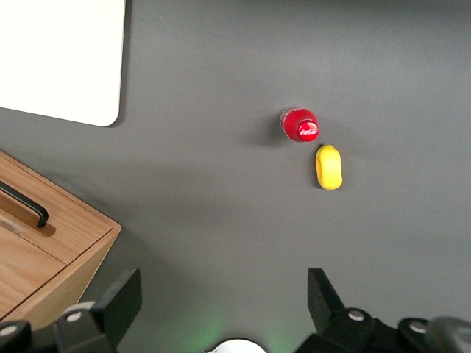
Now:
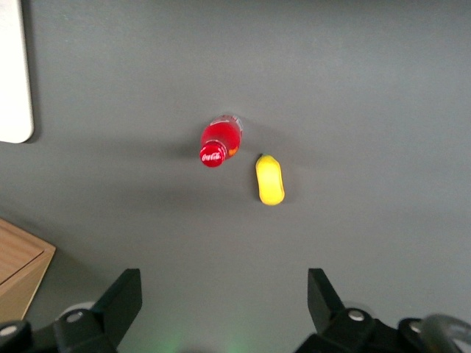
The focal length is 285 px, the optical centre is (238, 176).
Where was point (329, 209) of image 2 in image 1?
[378, 197]
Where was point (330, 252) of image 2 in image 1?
[377, 238]
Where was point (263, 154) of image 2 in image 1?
[324, 144]
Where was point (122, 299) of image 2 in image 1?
on the gripper
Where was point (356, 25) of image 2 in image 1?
[413, 33]
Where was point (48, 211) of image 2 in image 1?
[120, 191]
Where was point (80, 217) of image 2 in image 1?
[148, 198]
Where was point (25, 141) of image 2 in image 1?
[109, 125]
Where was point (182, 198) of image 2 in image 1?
[245, 182]
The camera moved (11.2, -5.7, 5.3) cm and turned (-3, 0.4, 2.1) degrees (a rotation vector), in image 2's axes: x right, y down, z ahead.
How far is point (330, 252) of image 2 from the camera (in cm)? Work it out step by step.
Match in image 1: (377, 238)
Lens distortion: small
Corrected for the turn = (377, 238) rotated by (3, -0.4, -2.1) degrees = (375, 217)
Parallax in x = 375 - 330 = 45 px
Pixels from centre = 375 - 238 = 137 px
Depth = (focal length · move right - pixels from centre · move ahead) / parallax = (285 · 11.2 - 137 · 5.3) / 45 = (3192 - 726.1) / 45 = 2465.9 / 45 = 54.8 cm
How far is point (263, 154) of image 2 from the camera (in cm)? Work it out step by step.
Match in image 1: (324, 144)
Lens distortion: small
Corrected for the turn = (324, 144) rotated by (3, -0.4, -2.1) degrees = (321, 126)
Parallax in x = 321 - 263 = 58 px
Pixels from centre = 321 - 238 = 83 px
Depth = (focal length · move right - pixels from centre · move ahead) / parallax = (285 · 11.2 - 83 · 5.3) / 58 = (3192 - 439.9) / 58 = 2752.1 / 58 = 47.4 cm
